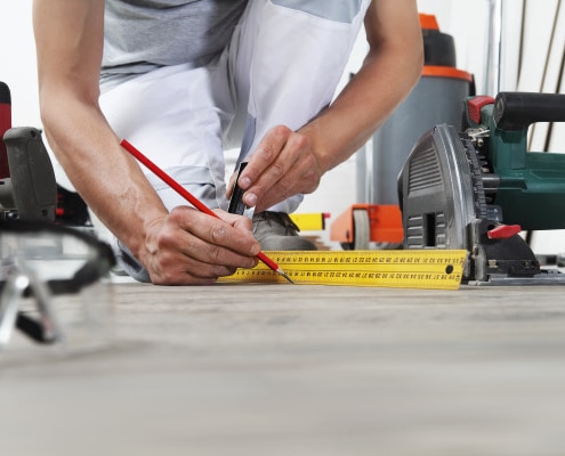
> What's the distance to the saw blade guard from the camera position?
The camera is separated from the saw blade guard by 91.5 centimeters.
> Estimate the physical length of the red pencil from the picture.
Based on the photo, the length of the red pencil is estimated at 18.0 centimeters.
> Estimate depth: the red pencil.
The camera sees the red pencil at a depth of 84.1 centimeters.
